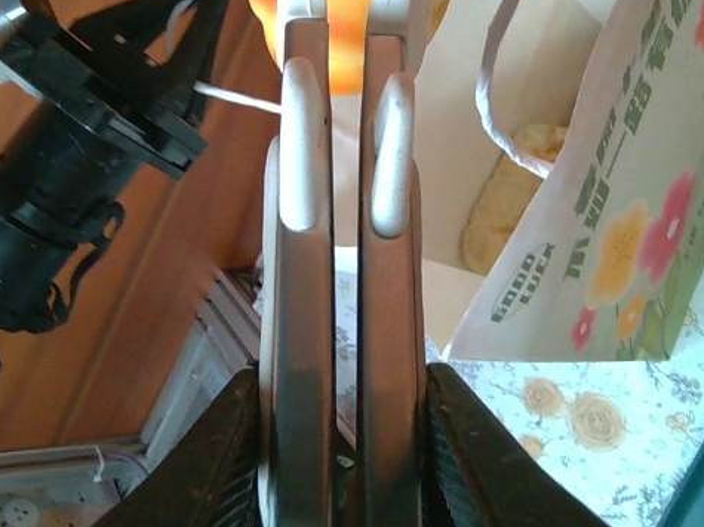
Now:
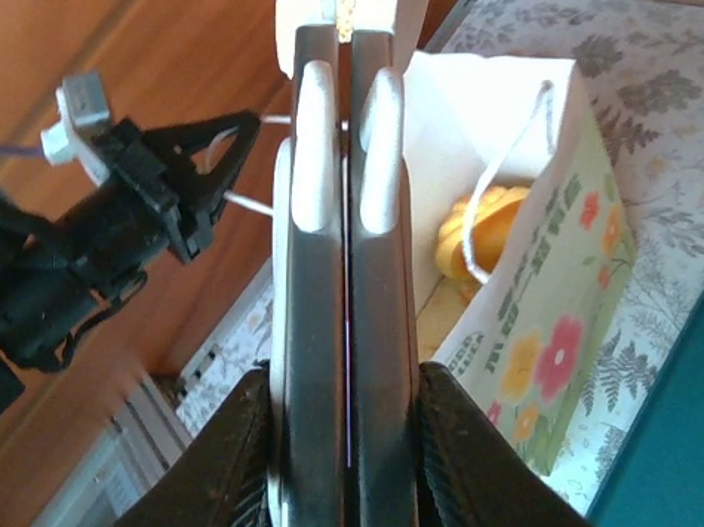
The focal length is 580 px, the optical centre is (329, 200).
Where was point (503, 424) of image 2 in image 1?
[599, 329]
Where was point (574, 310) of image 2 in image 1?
[693, 163]
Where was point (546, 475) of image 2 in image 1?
[664, 361]
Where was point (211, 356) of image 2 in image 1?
hidden
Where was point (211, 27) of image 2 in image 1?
out of view
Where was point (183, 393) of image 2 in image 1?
[258, 285]
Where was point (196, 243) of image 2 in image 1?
[181, 153]
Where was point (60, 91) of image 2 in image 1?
out of view
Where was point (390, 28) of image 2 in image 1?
moved
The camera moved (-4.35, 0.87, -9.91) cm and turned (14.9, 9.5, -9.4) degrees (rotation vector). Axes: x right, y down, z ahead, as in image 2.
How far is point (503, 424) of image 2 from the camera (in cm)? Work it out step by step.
Same point in image 1: (599, 329)
Lens distortion: small
Corrected for the turn = (599, 329) rotated by (-14.9, -9.5, 9.4) degrees = (473, 525)
Parallax in y = 525 - 424 = 101 px
Pixels from centre = 525 - 200 = 325 px
Depth = (focal length * move down - pixels from centre * move ahead) / parallax = (580 * 0.87 - 325 * (-9.91)) / 101 = (504.6 - (-3220.75)) / 101 = 3725.35 / 101 = 36.9 cm
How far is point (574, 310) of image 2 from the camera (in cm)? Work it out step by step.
Same point in image 1: (693, 163)
Lens distortion: small
Corrected for the turn = (693, 163) rotated by (-14.9, -9.5, 9.4) degrees = (568, 361)
Parallax in y = 361 - 310 = 51 px
Pixels from centre = 361 - 200 = 161 px
Depth = (focal length * move down - pixels from centre * move ahead) / parallax = (580 * 0.87 - 161 * (-9.91)) / 51 = (504.6 - (-1595.51)) / 51 = 2100.11 / 51 = 41.2 cm
